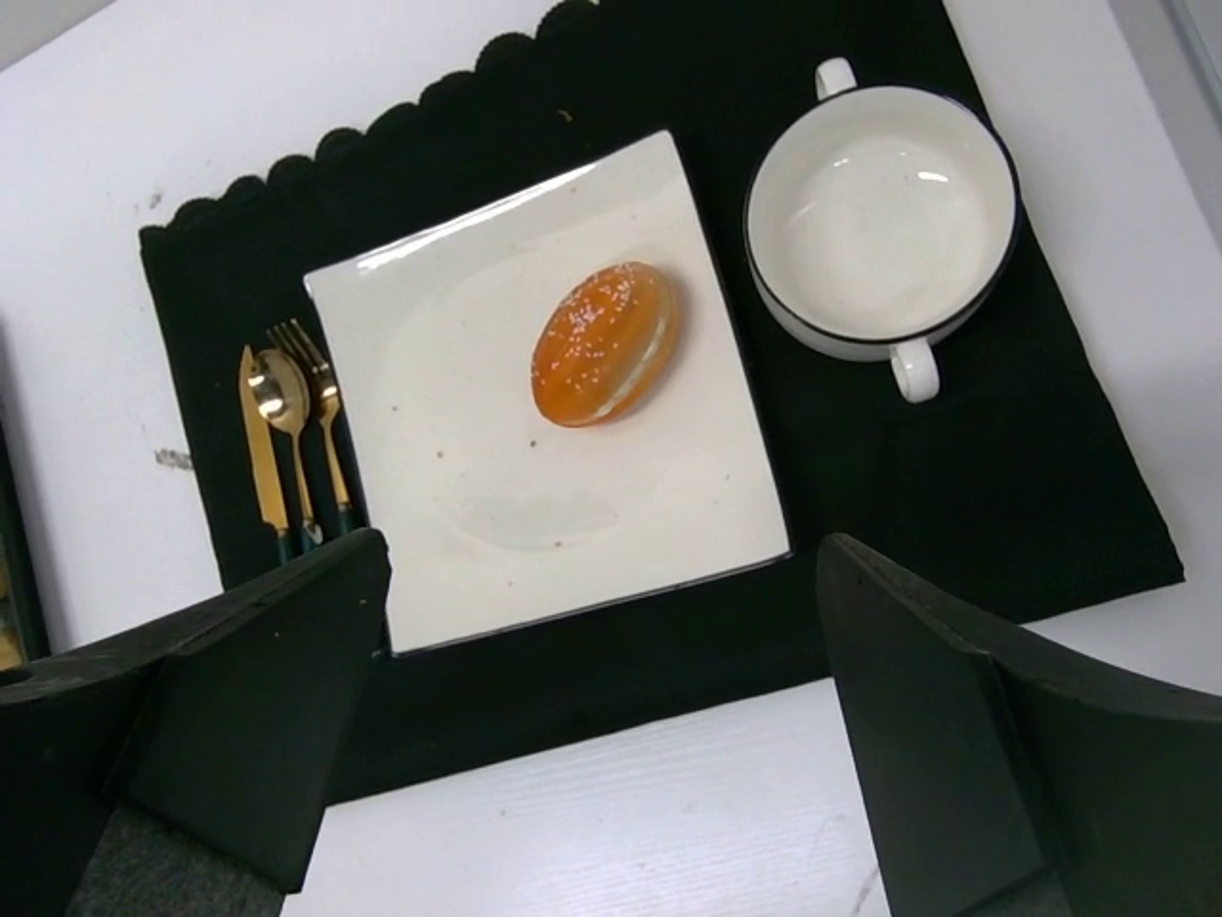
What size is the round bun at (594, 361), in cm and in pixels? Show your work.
Physical size ≈ 8.3 cm
Opposite edges: (555, 421), (656, 270)
Size in pixels = √((656 - 555)² + (421 - 270)²) = 182 px
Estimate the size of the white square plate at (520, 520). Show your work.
Physical size ≈ 21.1 cm
Opposite edges: (492, 206), (593, 604)
Size in pixels = √((593 - 492)² + (604 - 206)²) = 411 px
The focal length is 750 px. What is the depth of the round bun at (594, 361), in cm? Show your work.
Distance from the camera = focal length × physical size / size in pixels = 750 × 8.3 / 182 = 34.2 cm
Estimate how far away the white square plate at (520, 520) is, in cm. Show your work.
Distance from the camera = focal length × physical size / size in pixels = 750 × 21.1 / 411 = 38.5 cm
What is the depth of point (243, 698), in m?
0.097
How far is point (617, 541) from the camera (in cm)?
36.3
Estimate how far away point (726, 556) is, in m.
0.343
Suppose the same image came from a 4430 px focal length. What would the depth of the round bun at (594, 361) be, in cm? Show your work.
Distance from the camera = focal length × physical size / size in pixels = 4430 × 8.3 / 182 = 202.0 cm
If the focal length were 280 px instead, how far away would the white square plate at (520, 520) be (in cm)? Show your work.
Distance from the camera = focal length × physical size / size in pixels = 280 × 21.1 / 411 = 14.4 cm
